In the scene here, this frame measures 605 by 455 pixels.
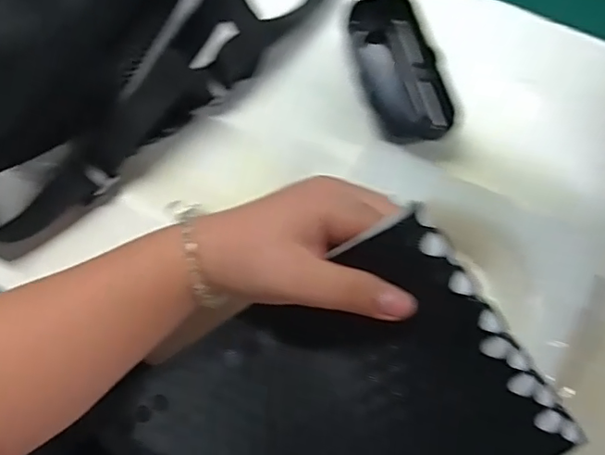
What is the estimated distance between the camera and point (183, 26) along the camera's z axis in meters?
0.391

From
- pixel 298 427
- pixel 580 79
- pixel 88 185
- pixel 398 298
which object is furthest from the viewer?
pixel 580 79

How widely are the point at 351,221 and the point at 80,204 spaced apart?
179mm

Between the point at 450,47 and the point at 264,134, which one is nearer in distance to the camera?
the point at 264,134

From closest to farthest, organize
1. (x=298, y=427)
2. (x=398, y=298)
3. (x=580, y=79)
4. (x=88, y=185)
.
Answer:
(x=398, y=298) < (x=298, y=427) < (x=88, y=185) < (x=580, y=79)

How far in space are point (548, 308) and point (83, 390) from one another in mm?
267

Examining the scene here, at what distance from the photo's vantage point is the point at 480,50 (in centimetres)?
43.0

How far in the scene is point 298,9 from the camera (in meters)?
0.415

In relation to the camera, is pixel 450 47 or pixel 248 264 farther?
pixel 450 47

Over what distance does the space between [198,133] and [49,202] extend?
0.108 m

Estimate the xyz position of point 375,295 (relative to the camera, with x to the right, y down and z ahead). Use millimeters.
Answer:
(31, 32, 254)

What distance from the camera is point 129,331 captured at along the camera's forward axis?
0.905 ft

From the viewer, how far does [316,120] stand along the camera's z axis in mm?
363

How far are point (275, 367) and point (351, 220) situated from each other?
88mm

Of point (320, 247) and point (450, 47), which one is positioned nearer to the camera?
point (320, 247)

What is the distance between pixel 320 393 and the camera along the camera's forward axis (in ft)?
0.919

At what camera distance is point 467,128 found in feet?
1.346

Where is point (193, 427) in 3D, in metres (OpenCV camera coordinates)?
(-0.061, 0.113, 0.289)

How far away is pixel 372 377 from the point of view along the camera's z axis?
27.5 centimetres

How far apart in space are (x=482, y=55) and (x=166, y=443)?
1.134 feet

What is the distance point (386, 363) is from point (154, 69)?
0.752ft

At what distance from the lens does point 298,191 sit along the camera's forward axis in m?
0.269

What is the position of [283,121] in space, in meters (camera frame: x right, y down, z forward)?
(-0.015, -0.068, 0.363)
